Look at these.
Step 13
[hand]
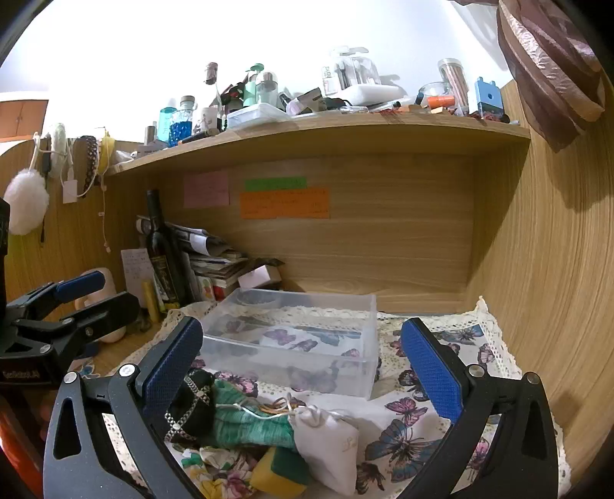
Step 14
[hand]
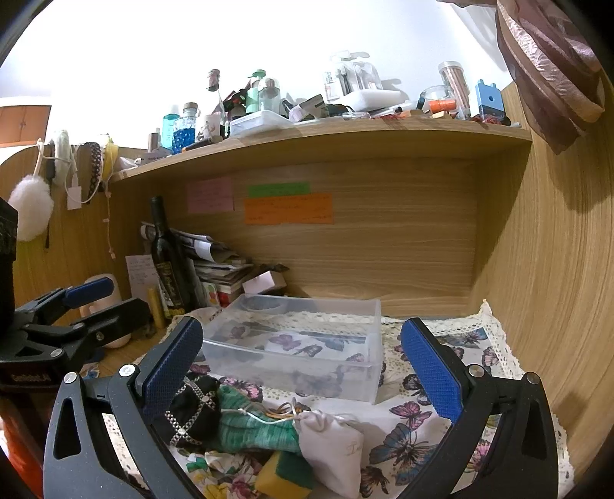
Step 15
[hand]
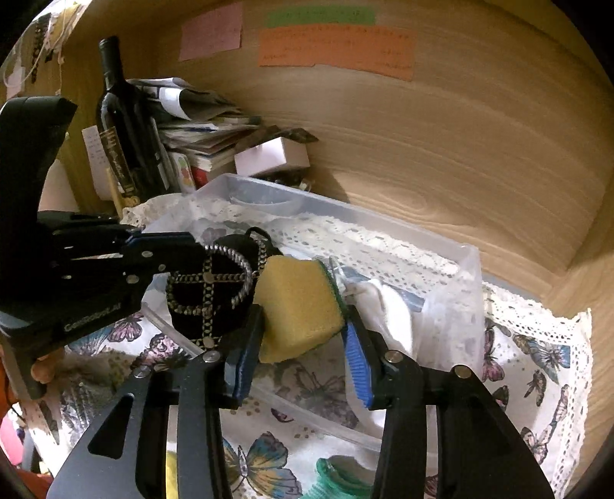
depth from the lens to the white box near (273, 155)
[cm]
Relative to the camera, the white box near (273, 155) sits at a depth of 25.4 cm.

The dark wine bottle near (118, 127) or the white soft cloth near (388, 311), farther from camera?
In terms of distance to the camera, between the dark wine bottle near (118, 127) and the white soft cloth near (388, 311) the larger belongs to the dark wine bottle.

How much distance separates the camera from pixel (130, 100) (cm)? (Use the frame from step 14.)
Looking through the camera, pixel (130, 100) is about 58.8 cm away.

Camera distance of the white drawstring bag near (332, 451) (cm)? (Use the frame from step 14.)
The depth of the white drawstring bag near (332, 451) is 15.3 cm.

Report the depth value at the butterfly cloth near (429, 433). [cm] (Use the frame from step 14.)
The distance between the lens and the butterfly cloth near (429, 433) is 18.1 cm.

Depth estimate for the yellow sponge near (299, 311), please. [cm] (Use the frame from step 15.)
The camera is separated from the yellow sponge near (299, 311) by 10.0 cm.

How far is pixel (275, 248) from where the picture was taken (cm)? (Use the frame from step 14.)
Pixel (275, 248) sits 54.5 cm from the camera.

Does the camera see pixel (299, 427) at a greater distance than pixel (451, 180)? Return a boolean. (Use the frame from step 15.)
False

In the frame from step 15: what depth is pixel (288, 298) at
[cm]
The estimated depth of pixel (288, 298) from the camera is 10.3 cm.

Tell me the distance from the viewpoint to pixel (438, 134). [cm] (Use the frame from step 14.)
Pixel (438, 134) appears at a camera distance of 22.9 cm.

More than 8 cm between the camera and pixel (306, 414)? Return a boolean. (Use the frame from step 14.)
True

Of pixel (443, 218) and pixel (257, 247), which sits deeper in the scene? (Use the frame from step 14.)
Of the pair pixel (443, 218) and pixel (257, 247), the one farther out is pixel (257, 247).

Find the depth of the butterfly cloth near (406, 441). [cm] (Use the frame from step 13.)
In camera coordinates, the butterfly cloth near (406, 441) has a depth of 17.8 cm.

